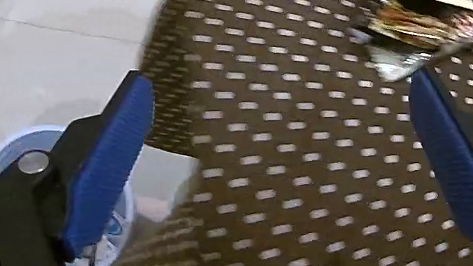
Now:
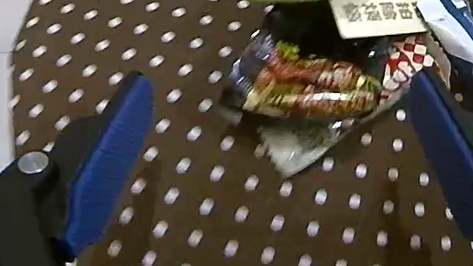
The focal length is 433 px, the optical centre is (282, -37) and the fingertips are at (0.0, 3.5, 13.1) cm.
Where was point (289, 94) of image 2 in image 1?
[397, 26]
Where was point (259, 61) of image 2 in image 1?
[378, 3]
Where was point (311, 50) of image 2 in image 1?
[405, 6]
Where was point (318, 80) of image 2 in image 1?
[412, 21]
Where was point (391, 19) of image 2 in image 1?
out of view
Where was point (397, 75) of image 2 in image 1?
[457, 32]
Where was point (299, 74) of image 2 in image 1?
[400, 16]
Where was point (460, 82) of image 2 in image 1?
out of view
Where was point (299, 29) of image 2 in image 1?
out of view
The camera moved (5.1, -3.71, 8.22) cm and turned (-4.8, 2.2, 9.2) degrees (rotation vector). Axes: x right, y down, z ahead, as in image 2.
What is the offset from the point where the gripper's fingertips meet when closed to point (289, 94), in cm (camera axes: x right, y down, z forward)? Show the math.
Match in image 1: (397, 26)
Lens distortion: small
With the camera's turn undone = (397, 26) rotated by (4.8, -2.2, -9.2) degrees = (384, -28)
Parallax in y = -28 − 94 = -122 px
Pixels from centre = -28 − (-37) = 9 px
Depth = (focal length × move down − pixels from centre × move ahead) ÷ parallax = (433 × (-3.71) − 9 × 8.22) ÷ (-122) = (-1606.43 − 73.98) ÷ (-122) = -1680.41 ÷ (-122) = 13.8 cm
Right of the camera = (x − centre x) × depth ÷ focal length = (289 − 282) × 13.8 ÷ 433 = 0.2 cm
Down from the camera = (y − centre y) × depth ÷ focal length = (94 − (-37)) × 13.8 ÷ 433 = 4.2 cm
From the fingertips = (right, down, depth) − fingertips = (0.2, 4.2, 13.8) − (0.0, 3.5, 13.1) = (0.2, 0.7, 0.7) cm
Between the fingers? maybe
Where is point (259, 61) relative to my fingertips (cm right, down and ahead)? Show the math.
Match in image 1: (378, 3)
Lens distortion: small
With the camera's turn undone = (378, 3) rotated by (4.8, -2.2, -9.2) degrees = (363, -48)
Parallax in y = -48 − 61 = -109 px
Pixels from centre = -48 − (-37) = -11 px
Depth = (focal length × move down − pixels from centre × move ahead) ÷ parallax = (433 × (-3.71) − (-11) × 8.22) ÷ (-109) = (-1606.43 − (-90.42)) ÷ (-109) = -1516.01 ÷ (-109) = 13.9 cm
Right of the camera = (x − centre x) × depth ÷ focal length = (259 − 282) × 13.9 ÷ 433 = -0.7 cm
Down from the camera = (y − centre y) × depth ÷ focal length = (61 − (-37)) × 13.9 ÷ 433 = 3.1 cm
From the fingertips = (right, down, depth) − fingertips = (-0.7, 3.1, 13.9) − (0.0, 3.5, 13.1) = (-0.7, -0.4, 0.8) cm
Between the fingers? maybe
